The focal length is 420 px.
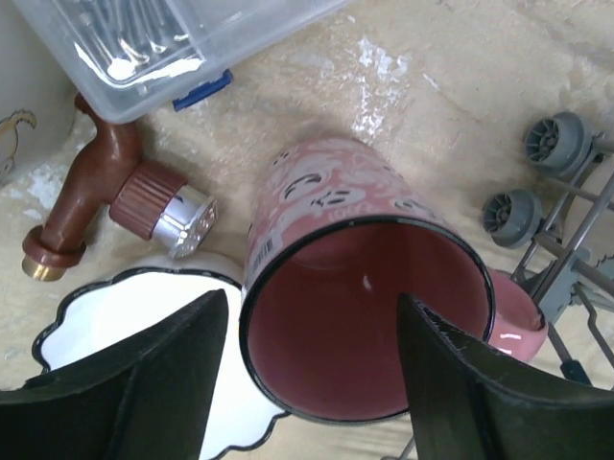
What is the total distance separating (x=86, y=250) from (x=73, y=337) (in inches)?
1.95

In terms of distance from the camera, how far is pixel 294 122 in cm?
22.1

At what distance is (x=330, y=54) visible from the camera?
20.8 centimetres

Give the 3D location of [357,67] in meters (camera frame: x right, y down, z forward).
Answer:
(0.026, -0.084, 0.212)

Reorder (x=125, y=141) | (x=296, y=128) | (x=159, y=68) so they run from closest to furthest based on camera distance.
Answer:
(x=159, y=68) < (x=125, y=141) < (x=296, y=128)

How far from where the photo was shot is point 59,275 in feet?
0.743

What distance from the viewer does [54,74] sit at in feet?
0.592

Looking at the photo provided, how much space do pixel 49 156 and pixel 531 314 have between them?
23.4 centimetres

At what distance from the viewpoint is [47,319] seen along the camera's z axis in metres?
0.259

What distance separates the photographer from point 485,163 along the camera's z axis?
23.8 centimetres

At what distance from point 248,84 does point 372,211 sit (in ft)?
0.403

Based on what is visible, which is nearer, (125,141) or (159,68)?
(159,68)

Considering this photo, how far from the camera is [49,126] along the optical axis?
18.7 cm

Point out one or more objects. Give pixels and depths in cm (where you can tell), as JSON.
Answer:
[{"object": "upright pink mug", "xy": [332, 206], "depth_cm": 13.0}, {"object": "clear box", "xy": [140, 38]}, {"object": "white bowl", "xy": [121, 317], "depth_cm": 21.6}]

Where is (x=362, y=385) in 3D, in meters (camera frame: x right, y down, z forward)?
(0.022, 0.061, 0.162)

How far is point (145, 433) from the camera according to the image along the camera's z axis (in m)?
0.084

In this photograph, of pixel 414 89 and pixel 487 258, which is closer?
pixel 414 89

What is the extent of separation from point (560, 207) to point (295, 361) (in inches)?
6.25
